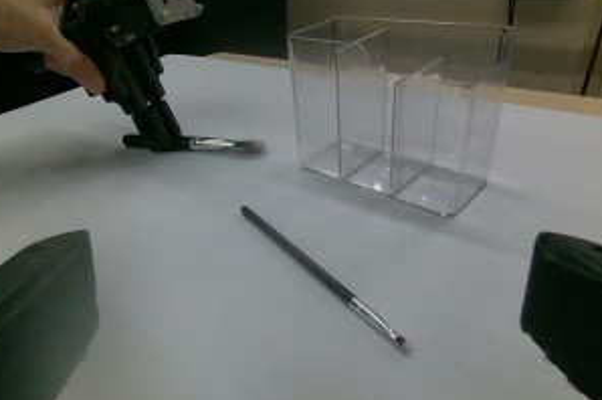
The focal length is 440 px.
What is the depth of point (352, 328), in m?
0.210
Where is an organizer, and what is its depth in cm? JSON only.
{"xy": [400, 79], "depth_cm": 24.6}
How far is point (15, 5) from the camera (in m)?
0.320
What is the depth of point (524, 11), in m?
1.262
